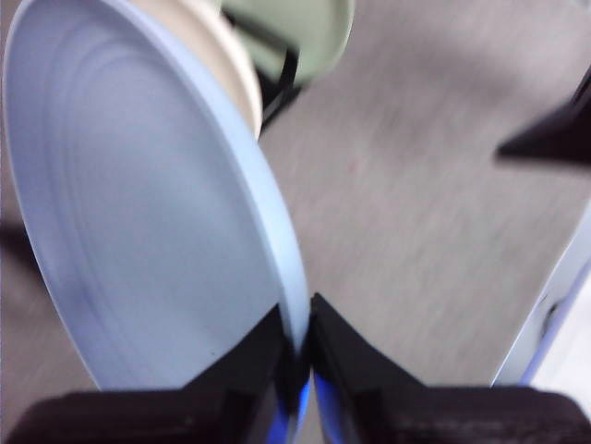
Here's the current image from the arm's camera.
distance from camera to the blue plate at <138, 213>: 17.9cm
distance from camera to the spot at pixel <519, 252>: 48.7cm
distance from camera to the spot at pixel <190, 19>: 35.7cm
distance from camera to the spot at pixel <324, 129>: 52.8cm
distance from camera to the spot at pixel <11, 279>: 43.9cm
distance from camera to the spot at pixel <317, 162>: 51.1cm
